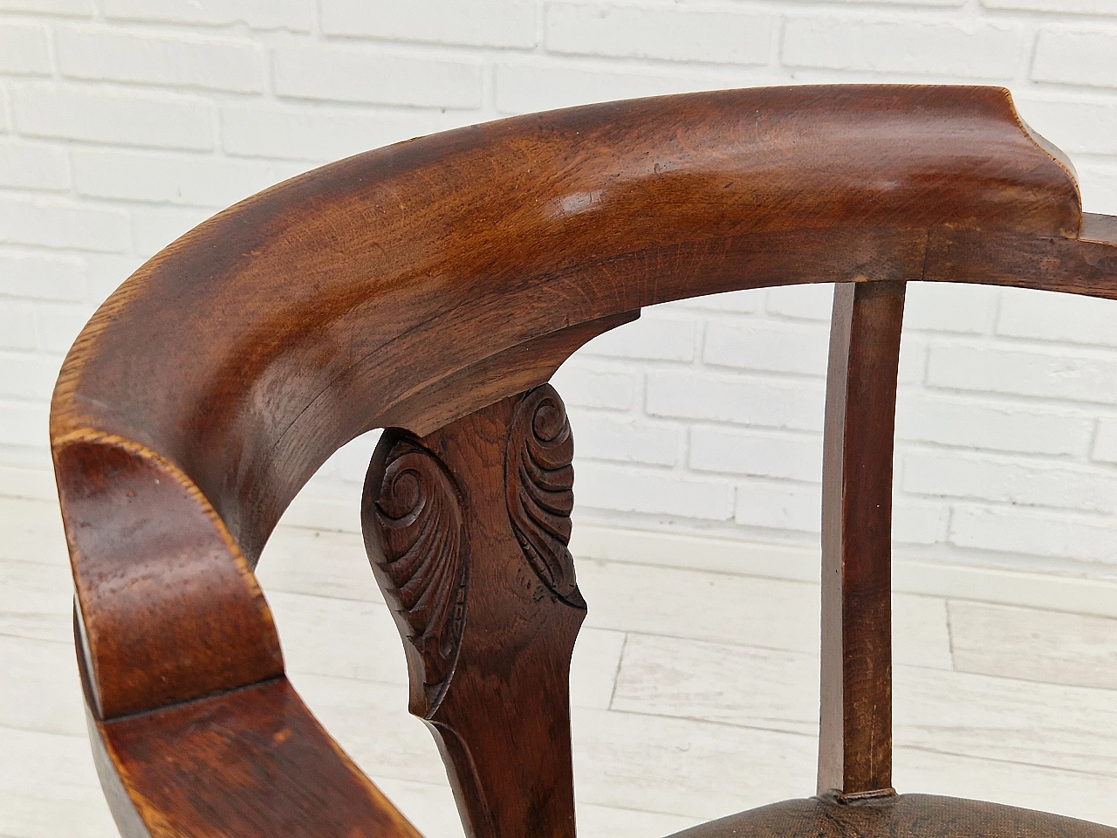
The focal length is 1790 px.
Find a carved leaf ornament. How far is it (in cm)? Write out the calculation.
Pixel: (425, 557)
Opposite edges: (409, 440), (435, 702)
Apparent size = sqrt((435 - 409)^2 + (702 - 440)^2) = 263 px
Actual size: about 10.3 cm
Distance = focal length * actual size / apparent size = 1790 * 10.3 / 263 = 70.1 cm
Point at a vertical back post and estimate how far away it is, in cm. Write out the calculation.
Pixel: (859, 541)
Opposite edges: (854, 796), (864, 282)
Apparent size = sqrt((864 - 854)^2 + (796 - 282)^2) = 514 px
Actual size: about 23.1 cm
Distance = focal length * actual size / apparent size = 1790 * 23.1 / 514 = 80.4 cm
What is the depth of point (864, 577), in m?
0.806
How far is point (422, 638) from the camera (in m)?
0.708
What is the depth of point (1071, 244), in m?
0.730
